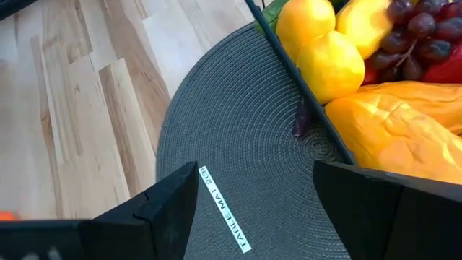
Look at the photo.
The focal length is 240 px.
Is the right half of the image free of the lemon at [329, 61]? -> no
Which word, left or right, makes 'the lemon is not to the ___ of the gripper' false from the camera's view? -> right
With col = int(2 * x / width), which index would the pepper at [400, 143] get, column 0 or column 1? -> column 1
